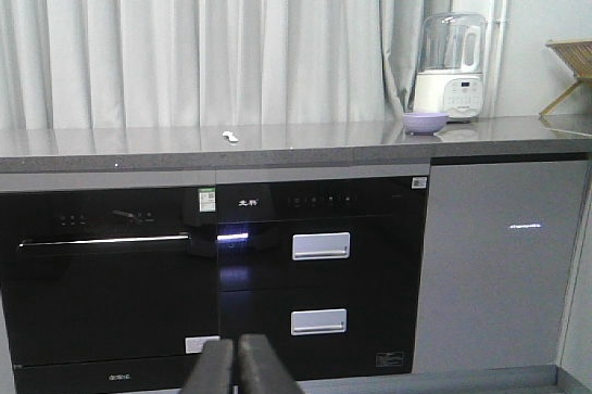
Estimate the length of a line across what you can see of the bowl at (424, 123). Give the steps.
Physical size ≈ 11.6 cm
Edges: (403, 123), (445, 123)
Apparent size = 445 − 403 = 42 px
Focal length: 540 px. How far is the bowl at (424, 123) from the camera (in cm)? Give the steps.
Depth = focal length × physical size / apparent size = 540 × 11.6 / 42 = 149.1 cm
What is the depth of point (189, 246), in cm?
151.8
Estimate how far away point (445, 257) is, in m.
1.576
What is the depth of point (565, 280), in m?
1.636
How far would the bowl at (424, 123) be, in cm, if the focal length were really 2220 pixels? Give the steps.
Depth = focal length × physical size / apparent size = 2220 × 11.6 / 42 = 613.1 cm
